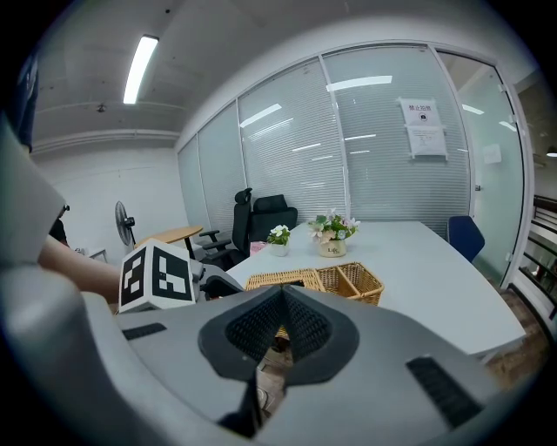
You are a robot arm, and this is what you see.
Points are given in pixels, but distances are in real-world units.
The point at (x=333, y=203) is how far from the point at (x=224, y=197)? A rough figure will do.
1.48 m
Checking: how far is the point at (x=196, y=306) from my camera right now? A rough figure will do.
0.06 m
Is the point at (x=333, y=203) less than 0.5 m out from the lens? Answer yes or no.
no
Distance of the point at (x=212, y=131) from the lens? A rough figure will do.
1.65 m
